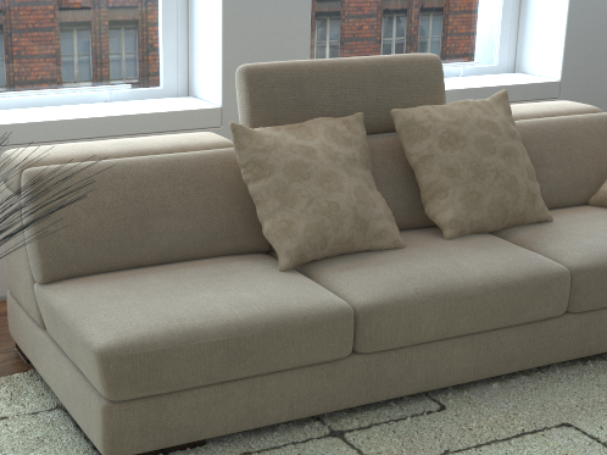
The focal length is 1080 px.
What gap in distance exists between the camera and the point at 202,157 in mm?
3437

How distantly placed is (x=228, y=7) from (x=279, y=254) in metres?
1.35

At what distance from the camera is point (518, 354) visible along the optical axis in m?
3.42

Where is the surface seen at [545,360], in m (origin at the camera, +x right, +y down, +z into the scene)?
(0.77, 0.43, 3.49)

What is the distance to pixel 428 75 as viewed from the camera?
12.7 feet

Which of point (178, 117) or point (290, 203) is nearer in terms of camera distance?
point (290, 203)

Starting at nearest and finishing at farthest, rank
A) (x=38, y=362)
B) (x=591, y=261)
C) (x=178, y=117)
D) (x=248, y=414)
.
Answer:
1. (x=248, y=414)
2. (x=38, y=362)
3. (x=591, y=261)
4. (x=178, y=117)

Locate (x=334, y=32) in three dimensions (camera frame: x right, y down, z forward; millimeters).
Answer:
(135, -866, 4879)

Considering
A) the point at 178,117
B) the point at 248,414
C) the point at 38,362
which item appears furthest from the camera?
the point at 178,117

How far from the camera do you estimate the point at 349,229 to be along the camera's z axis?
11.1 ft

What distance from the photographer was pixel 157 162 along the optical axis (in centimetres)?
336

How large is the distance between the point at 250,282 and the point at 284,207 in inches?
11.8

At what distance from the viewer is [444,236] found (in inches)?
143

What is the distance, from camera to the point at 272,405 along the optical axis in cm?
301

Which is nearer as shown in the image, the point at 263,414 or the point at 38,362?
the point at 263,414

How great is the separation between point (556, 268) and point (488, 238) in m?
0.30

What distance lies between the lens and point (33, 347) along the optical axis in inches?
130

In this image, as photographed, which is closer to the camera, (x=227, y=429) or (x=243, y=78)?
(x=227, y=429)

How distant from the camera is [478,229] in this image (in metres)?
3.69

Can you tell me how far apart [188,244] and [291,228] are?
325mm

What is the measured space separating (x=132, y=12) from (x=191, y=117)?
20.4 inches

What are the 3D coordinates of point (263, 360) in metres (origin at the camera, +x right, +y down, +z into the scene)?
(-0.11, 0.36, 2.94)

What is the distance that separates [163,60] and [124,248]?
1480 mm
